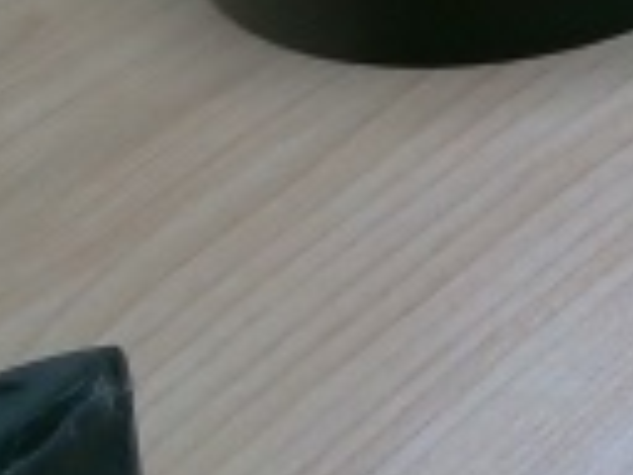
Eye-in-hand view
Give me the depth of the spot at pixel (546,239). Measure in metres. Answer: Roughly 0.19 metres.
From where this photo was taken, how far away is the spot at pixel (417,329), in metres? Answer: It's roughly 0.18 metres from the lens.
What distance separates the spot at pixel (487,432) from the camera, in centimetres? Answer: 16 centimetres.
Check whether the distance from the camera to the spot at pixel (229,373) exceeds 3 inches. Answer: yes
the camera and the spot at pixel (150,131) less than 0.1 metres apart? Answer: no
